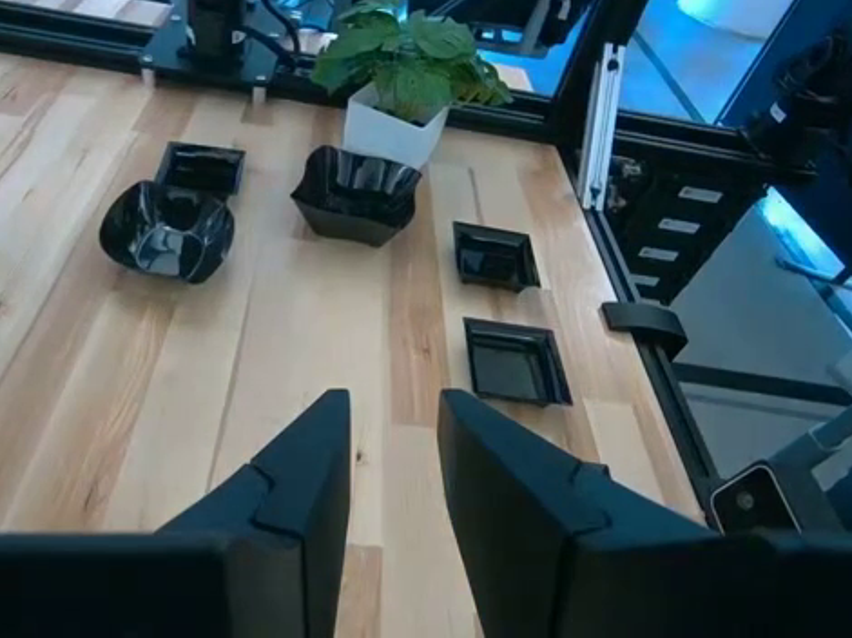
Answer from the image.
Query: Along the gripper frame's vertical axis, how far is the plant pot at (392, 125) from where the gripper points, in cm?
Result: Go 4.0 centimeters up.
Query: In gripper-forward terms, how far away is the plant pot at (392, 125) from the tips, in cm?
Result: The plant pot at (392, 125) is 38.8 centimeters ahead.
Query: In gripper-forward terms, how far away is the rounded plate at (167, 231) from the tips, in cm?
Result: The rounded plate at (167, 231) is 29.9 centimeters ahead.
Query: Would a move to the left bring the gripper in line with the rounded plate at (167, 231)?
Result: yes
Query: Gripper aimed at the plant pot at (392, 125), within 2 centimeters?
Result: no
